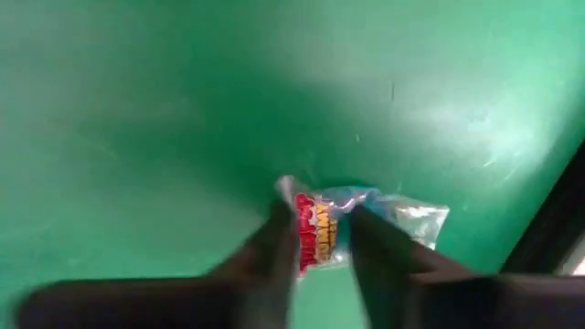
closest to lens, pixel (60, 79) or pixel (507, 217) - Pixel (60, 79)
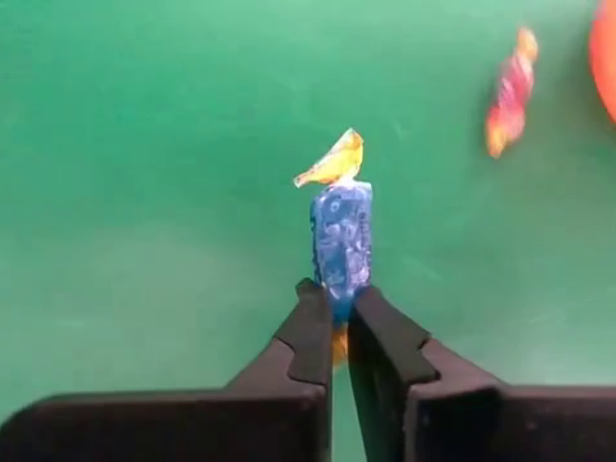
closest to lens, the blue-wrapped candy at pixel (340, 238) or the reddish candy at pixel (510, 94) - The blue-wrapped candy
